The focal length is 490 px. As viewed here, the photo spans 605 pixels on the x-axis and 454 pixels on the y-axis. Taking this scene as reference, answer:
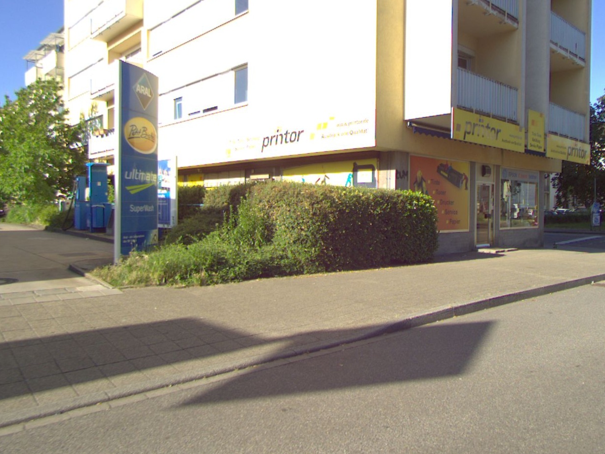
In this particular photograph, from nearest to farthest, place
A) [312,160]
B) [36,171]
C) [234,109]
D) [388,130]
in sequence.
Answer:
[388,130]
[312,160]
[234,109]
[36,171]

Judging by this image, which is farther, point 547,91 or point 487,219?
point 487,219

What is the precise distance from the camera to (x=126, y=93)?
9.48 metres

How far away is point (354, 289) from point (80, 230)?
12.7 m

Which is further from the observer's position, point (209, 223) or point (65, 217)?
point (65, 217)

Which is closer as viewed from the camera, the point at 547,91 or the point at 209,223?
the point at 209,223

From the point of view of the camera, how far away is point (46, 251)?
12.4m

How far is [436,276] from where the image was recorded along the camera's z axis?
9.72 metres

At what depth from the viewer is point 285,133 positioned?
49.4 ft

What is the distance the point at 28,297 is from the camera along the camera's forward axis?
7.02 metres

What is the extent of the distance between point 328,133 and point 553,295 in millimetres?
7119

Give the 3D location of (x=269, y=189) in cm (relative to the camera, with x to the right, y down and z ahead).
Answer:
(-71, -77, 1058)

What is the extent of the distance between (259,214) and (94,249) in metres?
5.24

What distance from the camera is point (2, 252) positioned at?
11969 mm

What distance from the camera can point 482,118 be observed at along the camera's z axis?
12897 millimetres

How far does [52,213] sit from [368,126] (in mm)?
15070

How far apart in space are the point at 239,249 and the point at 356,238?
257cm

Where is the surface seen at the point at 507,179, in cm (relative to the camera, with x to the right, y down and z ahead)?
(893, -199, 2114)

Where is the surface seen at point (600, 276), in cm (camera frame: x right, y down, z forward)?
(668, 107, 1091)

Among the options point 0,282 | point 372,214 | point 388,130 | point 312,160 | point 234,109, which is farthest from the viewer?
point 234,109

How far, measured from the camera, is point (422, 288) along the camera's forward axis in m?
8.48

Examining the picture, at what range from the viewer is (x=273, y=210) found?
33.7 ft

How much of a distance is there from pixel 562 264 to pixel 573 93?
9.81 meters
